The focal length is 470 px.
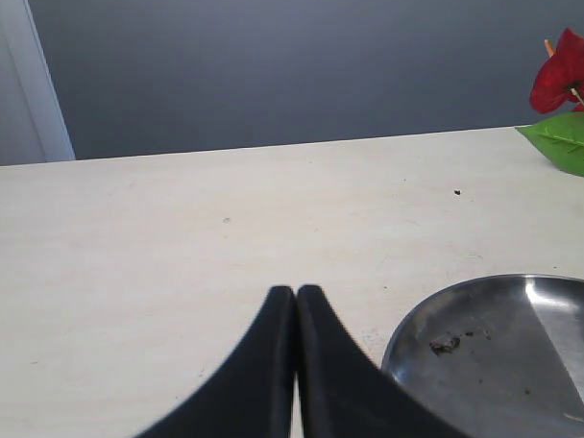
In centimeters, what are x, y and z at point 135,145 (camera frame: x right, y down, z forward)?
(-35.3, -16.6, 106.4)

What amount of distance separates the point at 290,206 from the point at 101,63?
638 millimetres

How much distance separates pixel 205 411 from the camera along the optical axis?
69 mm

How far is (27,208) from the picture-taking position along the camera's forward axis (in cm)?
57.1

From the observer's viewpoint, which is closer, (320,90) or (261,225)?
(261,225)

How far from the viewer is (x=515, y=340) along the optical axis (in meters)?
0.35

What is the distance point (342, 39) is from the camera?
3.164ft

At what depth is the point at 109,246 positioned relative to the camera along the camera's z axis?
0.49 meters

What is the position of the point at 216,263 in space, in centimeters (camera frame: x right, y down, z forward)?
(-7.3, 4.3, 46.0)

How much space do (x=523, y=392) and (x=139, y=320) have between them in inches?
11.44

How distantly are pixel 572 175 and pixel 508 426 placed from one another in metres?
0.40

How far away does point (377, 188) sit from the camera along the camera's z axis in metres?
0.58

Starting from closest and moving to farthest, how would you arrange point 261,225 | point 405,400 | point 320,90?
point 405,400 < point 261,225 < point 320,90

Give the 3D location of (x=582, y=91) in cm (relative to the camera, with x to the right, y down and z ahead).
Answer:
(33.3, -14.6, 54.3)

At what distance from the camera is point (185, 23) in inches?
36.31

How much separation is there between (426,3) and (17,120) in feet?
2.83

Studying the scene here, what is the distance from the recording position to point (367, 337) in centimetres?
37.1

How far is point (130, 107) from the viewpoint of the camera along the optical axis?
39.77 inches

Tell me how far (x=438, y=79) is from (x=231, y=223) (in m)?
0.72

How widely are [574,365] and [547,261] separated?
13.3cm

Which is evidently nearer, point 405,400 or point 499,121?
point 405,400

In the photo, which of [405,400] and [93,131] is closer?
[405,400]

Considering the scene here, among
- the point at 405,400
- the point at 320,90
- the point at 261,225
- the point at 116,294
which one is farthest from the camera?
the point at 320,90
